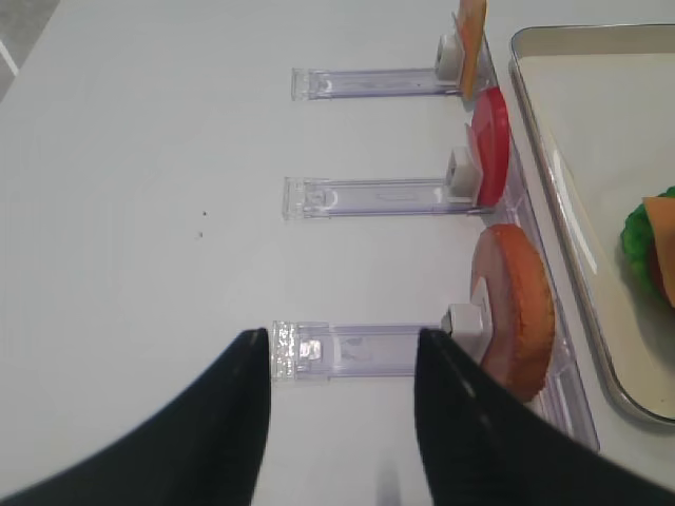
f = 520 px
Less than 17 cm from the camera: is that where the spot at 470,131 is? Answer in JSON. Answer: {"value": false}
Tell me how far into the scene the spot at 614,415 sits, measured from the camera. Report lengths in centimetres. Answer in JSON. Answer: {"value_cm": 30.0}
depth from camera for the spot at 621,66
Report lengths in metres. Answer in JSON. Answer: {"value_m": 0.478}
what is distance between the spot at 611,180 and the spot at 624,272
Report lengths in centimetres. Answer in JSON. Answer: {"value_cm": 8.3}
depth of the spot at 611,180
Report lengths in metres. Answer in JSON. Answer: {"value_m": 0.397}
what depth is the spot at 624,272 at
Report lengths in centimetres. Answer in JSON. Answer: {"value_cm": 35.0}
